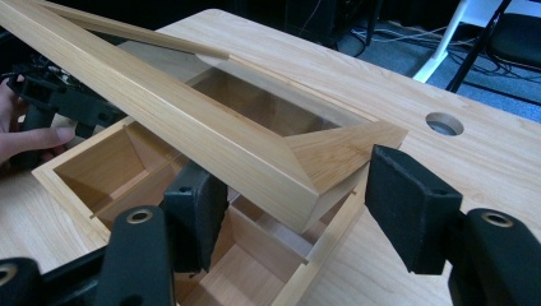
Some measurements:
Question: Between the spot at (x=142, y=286) and the spot at (x=419, y=51), how much farther out is the latter (m)?
Answer: 1.61

Question: Between the spot at (x=227, y=270) and the spot at (x=485, y=66), how much farther out is the latter (m)?
Answer: 1.31

Question: Between the spot at (x=81, y=107) and the spot at (x=443, y=58), how much farther out is the latter (m)?
Answer: 1.26

Question: Estimate the real-world distance between the spot at (x=419, y=51) and the spot at (x=227, y=270). [m]
Answer: 1.83

Question: how far away is the spot at (x=253, y=15) from the camera in this shot
[m]
Answer: 1.54

Question: Estimate how far the spot at (x=253, y=15) lies from the spot at (x=485, y=66) in the physical scene. [m]
Answer: 1.34

